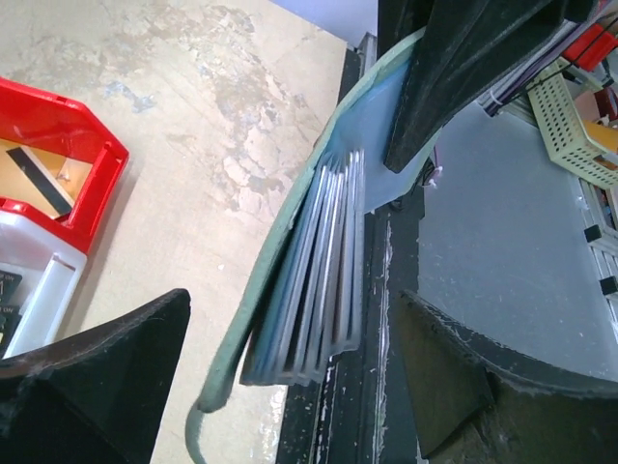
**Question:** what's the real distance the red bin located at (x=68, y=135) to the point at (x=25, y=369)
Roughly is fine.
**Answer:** 14 inches.

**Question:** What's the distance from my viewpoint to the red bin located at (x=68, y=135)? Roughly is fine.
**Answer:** 14 inches.

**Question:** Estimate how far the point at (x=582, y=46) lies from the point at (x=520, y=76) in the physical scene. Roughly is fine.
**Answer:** 12 inches.

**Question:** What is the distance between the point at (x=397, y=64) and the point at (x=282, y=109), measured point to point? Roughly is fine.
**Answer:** 18 inches.

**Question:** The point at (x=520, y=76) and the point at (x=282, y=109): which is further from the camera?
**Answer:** The point at (x=520, y=76).

